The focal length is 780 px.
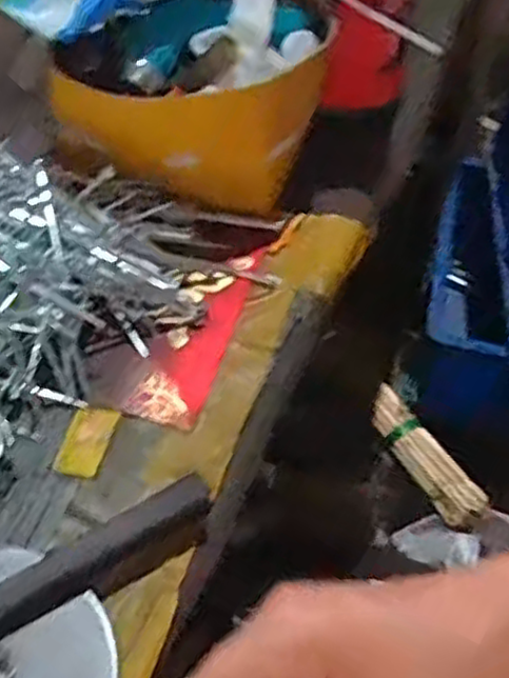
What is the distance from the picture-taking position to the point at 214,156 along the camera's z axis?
48.1cm

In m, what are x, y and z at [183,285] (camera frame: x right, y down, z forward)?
(-0.045, -0.033, 0.486)

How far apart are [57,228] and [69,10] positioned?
126mm

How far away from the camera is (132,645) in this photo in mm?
344

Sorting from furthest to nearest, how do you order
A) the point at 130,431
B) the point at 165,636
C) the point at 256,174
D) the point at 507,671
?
the point at 256,174 → the point at 130,431 → the point at 165,636 → the point at 507,671

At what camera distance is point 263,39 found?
1.676ft

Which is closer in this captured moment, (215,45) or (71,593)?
(71,593)

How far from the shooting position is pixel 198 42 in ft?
1.66

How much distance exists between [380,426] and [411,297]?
25.4 centimetres

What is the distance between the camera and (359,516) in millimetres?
876

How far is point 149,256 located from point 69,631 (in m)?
0.23

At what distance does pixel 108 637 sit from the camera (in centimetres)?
34.1

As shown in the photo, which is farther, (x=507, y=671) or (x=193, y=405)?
(x=193, y=405)

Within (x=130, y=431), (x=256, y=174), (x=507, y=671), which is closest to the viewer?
(x=507, y=671)

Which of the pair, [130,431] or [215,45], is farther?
[215,45]

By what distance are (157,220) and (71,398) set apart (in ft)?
0.46

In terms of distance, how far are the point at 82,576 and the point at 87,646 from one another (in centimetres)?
3.3

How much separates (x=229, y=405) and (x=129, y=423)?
5.6 cm

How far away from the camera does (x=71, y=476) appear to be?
40.1 cm

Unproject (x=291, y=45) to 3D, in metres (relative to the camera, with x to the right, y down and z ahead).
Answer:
(0.022, -0.188, 0.515)

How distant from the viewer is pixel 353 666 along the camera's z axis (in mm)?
276

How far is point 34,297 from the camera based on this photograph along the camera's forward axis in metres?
0.43

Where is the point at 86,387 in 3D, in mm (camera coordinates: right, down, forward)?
(-96, 28, 436)
